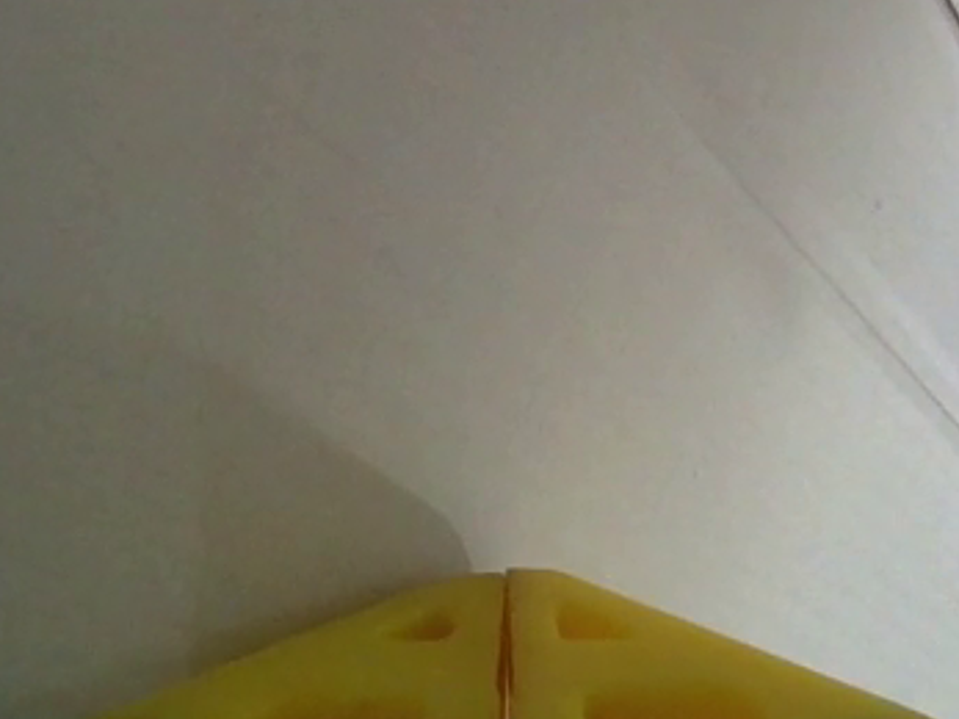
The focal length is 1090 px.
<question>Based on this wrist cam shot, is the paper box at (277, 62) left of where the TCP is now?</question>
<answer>Yes.</answer>
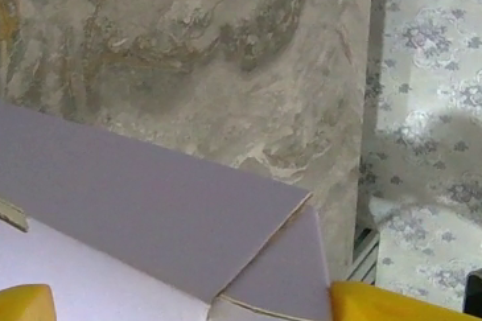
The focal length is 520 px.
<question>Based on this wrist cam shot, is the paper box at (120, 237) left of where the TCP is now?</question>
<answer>Yes.</answer>
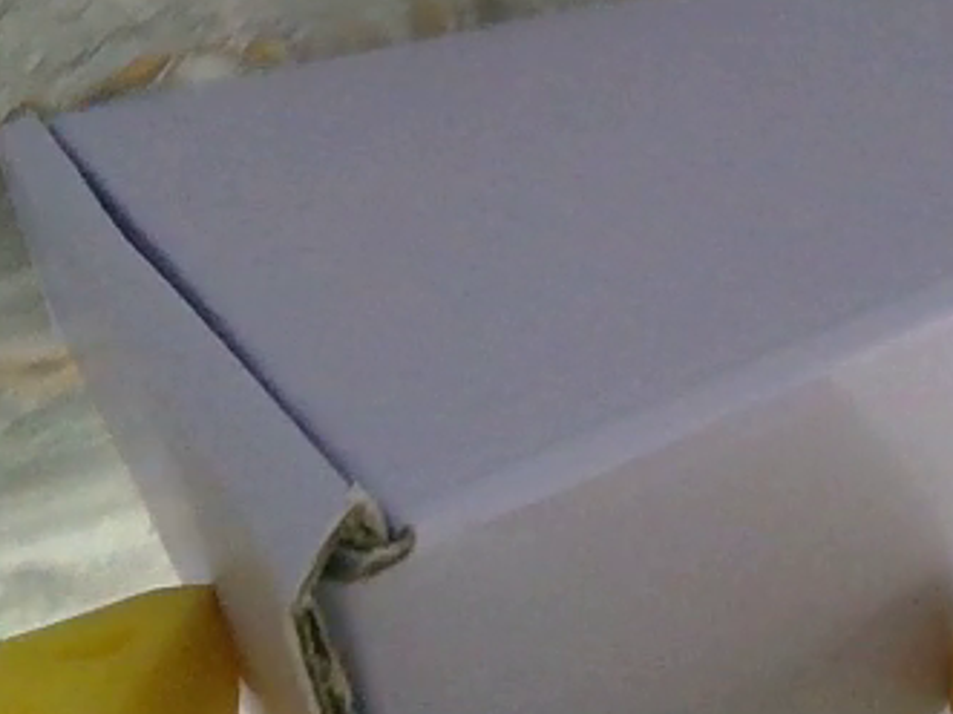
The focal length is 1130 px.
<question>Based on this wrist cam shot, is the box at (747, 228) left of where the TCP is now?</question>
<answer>No.</answer>
